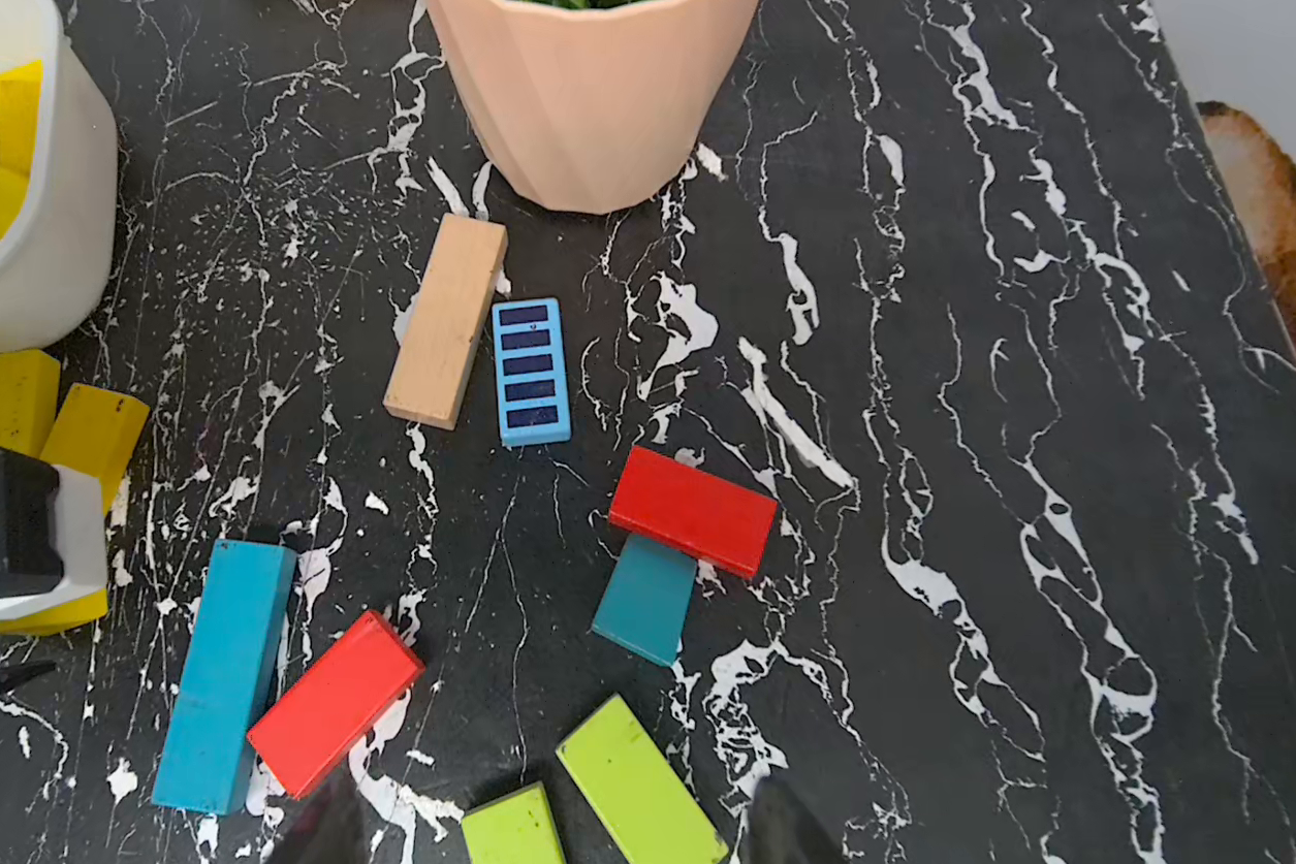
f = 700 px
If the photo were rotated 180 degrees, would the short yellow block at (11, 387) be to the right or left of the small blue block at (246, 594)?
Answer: right
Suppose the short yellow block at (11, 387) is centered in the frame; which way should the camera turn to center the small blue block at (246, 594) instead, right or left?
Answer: right
